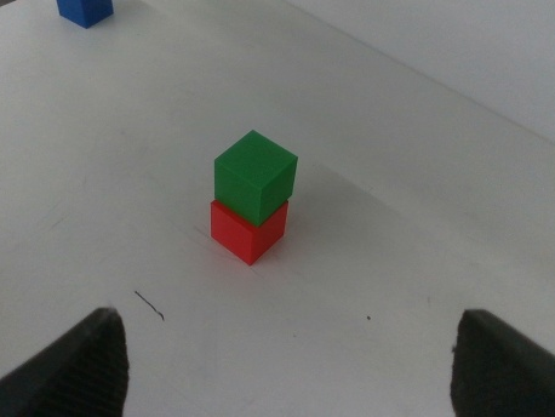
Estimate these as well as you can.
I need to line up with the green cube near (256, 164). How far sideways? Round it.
0.01 m left
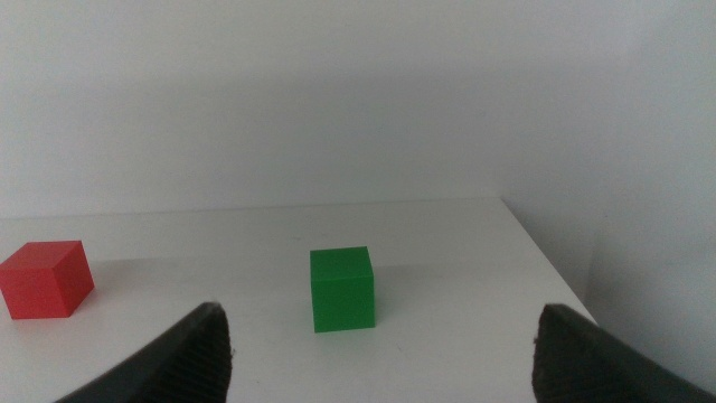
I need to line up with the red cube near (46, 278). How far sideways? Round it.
0.27 m left
